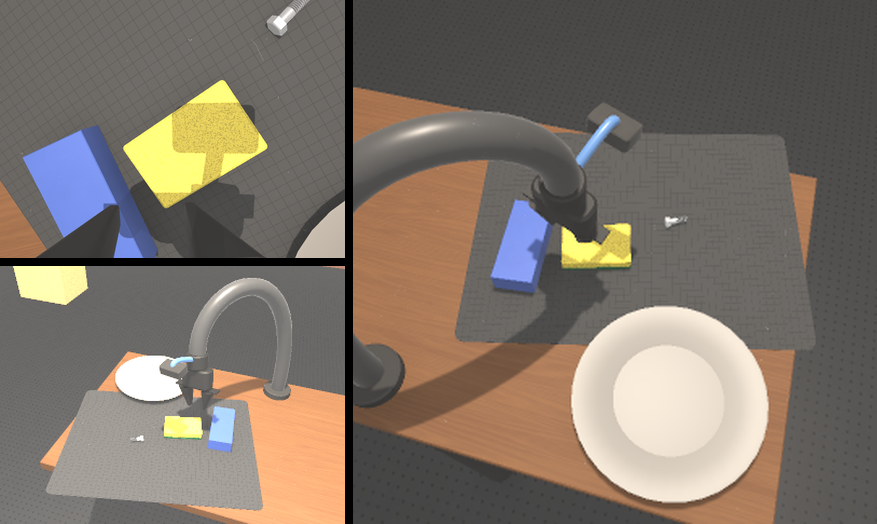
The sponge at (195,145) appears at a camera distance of 21.1 cm.
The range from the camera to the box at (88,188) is 21.6 cm.
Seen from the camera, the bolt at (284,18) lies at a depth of 19.8 cm.
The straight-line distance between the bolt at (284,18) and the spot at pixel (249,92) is 6.6 cm.
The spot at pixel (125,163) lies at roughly 24.7 cm from the camera.
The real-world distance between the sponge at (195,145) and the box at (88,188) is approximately 10.4 cm.
